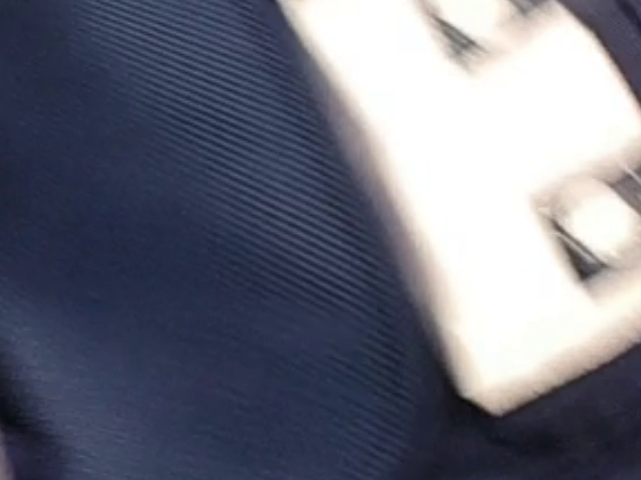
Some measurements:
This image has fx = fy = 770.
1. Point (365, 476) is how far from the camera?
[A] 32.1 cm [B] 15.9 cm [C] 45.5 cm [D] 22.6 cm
B
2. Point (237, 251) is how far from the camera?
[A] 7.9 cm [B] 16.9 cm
B
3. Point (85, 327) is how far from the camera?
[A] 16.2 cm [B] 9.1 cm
A
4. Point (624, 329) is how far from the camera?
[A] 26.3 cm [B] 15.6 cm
B
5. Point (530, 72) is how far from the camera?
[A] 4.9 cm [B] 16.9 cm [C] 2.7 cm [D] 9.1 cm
B
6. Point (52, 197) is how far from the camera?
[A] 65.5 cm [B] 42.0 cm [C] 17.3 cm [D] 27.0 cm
C
